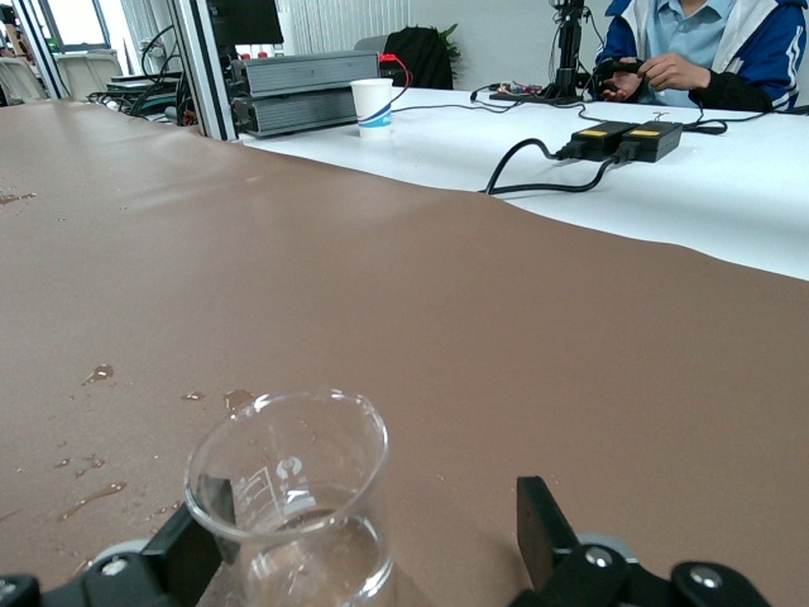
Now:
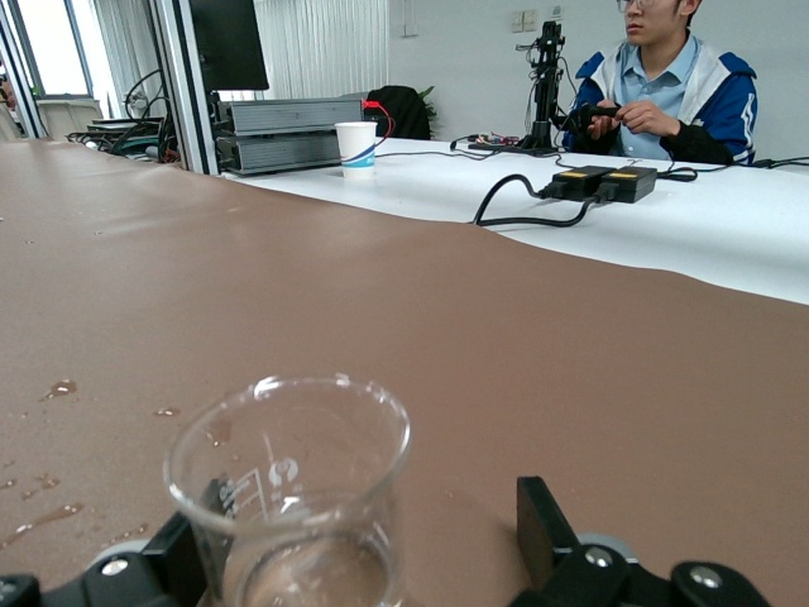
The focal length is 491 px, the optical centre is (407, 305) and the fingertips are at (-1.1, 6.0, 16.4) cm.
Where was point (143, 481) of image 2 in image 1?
[175, 462]
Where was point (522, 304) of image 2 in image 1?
[527, 282]
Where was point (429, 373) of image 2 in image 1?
[433, 359]
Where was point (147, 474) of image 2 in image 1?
[177, 456]
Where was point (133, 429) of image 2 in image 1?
[164, 412]
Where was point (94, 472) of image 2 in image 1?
[133, 453]
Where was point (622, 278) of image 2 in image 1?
[631, 254]
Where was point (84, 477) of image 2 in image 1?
[125, 458]
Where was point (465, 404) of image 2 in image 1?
[466, 391]
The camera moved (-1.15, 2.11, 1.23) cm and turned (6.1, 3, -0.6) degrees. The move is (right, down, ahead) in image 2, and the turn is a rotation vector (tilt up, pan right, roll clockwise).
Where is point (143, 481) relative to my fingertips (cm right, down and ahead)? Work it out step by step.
Match in image 1: (175, 462)
Lens distortion: small
With the camera's turn undone = (175, 462) rotated by (-6.1, -3, 0.6) degrees = (130, 524)
Parallax in y = 524 - 481 = 43 px
Pixels from centre = 524 - 305 = 219 px
Depth = (focal length * move down - pixels from centre * move ahead) / parallax = (491 * 2.11 - 219 * 1.23) / 43 = (1036.01 - 269.37) / 43 = 766.64 / 43 = 17.8 cm
Right of the camera = (x - centre x) * depth / focal length = (143 - 407) * 17.8 / 491 = -9.6 cm
Down from the camera = (y - centre y) * depth / focal length = (481 - 305) * 17.8 / 491 = 6.4 cm
From the fingertips = (right, down, depth) - fingertips = (-9.6, 6.4, 17.8) - (-1.1, 6.0, 16.4) = (-8.5, 0.4, 1.4) cm
Between the fingers? no
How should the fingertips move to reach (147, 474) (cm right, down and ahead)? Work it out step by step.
Match in image 1: (177, 456)
Lens distortion: small
With the camera's turn undone = (177, 456) rotated by (-6.1, -3, 0.6) degrees = (133, 518)
Parallax in y = 518 - 474 = 44 px
Pixels from centre = 518 - 305 = 213 px
Depth = (focal length * move down - pixels from centre * move ahead) / parallax = (491 * 2.11 - 213 * 1.23) / 44 = (1036.01 - 261.99) / 44 = 774.02 / 44 = 17.6 cm
Right of the camera: about -9.4 cm
Down from the camera: about 6.2 cm
From the fingertips = (right, down, depth) - fingertips = (-9.4, 6.2, 17.6) - (-1.1, 6.0, 16.4) = (-8.3, 0.2, 1.2) cm
Between the fingers? no
